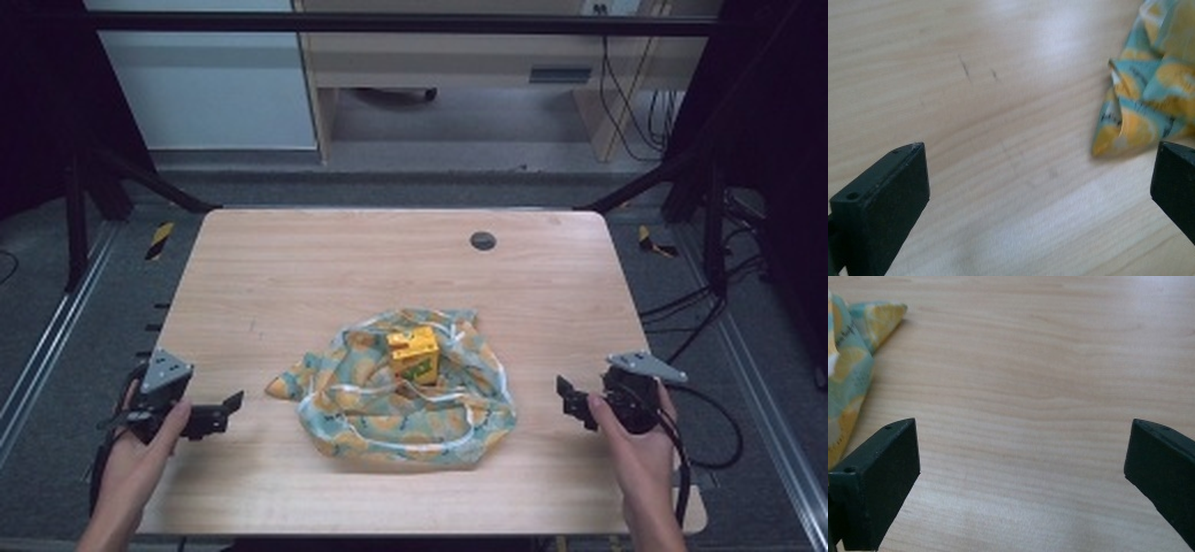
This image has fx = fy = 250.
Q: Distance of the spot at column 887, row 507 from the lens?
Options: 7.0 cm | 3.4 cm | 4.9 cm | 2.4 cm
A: 7.0 cm
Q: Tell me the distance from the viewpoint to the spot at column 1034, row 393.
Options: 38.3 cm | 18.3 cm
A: 18.3 cm
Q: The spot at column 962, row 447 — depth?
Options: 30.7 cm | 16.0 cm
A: 16.0 cm
